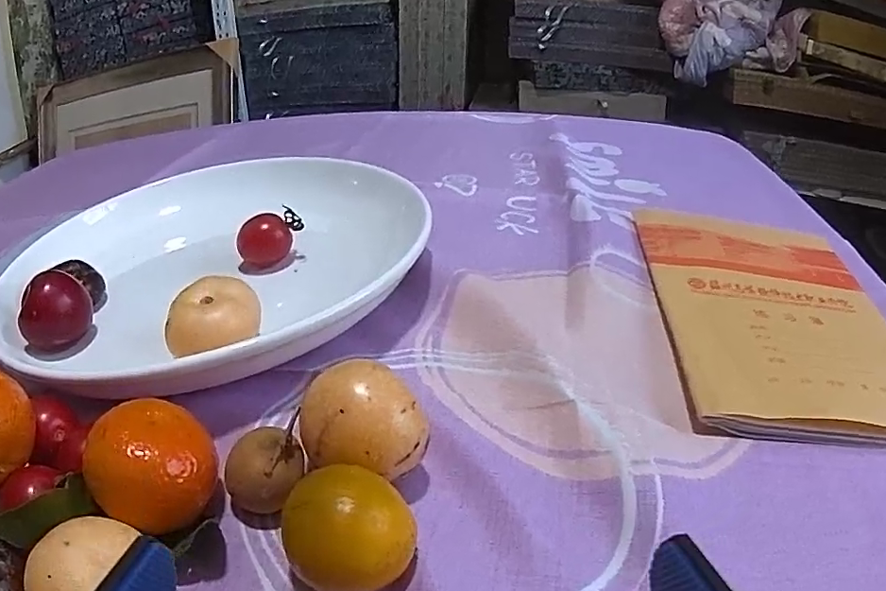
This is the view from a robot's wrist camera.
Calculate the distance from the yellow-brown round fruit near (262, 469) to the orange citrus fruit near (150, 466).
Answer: 36 millimetres
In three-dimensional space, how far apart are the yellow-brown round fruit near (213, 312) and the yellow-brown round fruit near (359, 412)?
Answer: 91 millimetres
